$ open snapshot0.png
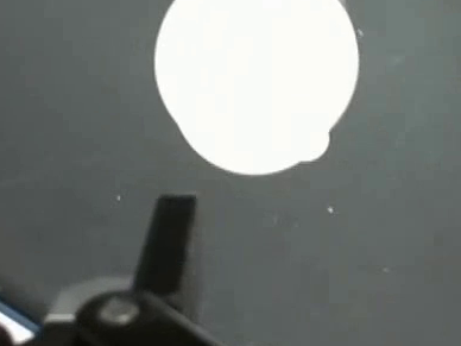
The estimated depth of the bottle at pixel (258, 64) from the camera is eight inches.
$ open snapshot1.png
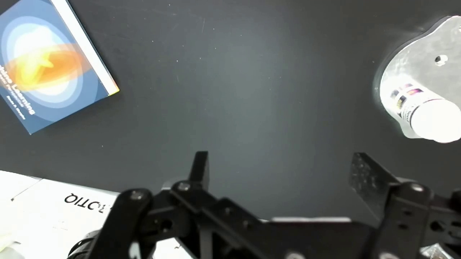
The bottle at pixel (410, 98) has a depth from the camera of fifteen inches.
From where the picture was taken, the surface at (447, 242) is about four inches away.
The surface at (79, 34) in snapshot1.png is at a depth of nineteen inches.
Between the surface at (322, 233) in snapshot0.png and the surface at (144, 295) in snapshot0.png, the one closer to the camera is the surface at (144, 295) in snapshot0.png.
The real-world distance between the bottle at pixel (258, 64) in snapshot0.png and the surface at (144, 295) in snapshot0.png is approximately four inches.
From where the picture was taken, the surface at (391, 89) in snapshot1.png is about seventeen inches away.
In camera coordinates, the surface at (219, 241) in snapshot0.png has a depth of fourteen inches.
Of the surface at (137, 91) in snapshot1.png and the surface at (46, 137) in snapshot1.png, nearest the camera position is the surface at (137, 91) in snapshot1.png.
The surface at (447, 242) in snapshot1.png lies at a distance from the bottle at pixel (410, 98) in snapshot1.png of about thirteen inches.
